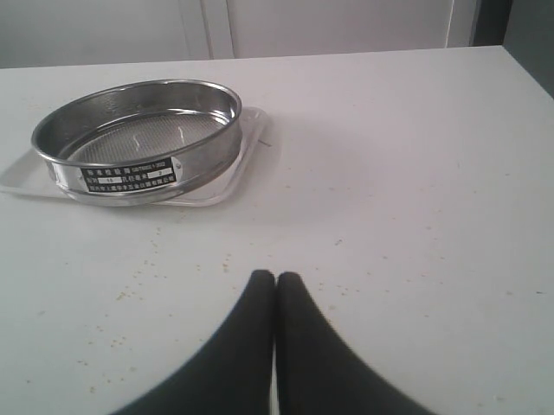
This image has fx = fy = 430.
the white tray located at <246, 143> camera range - 18.8 in
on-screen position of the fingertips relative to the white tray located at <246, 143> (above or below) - below
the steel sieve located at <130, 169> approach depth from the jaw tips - 9.9 in
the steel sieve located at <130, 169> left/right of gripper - left
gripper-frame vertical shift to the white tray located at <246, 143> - down by 1.8 in
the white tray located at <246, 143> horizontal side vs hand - left
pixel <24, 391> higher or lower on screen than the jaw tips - lower
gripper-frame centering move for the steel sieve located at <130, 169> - left by 4.8 in and down by 1.6 in
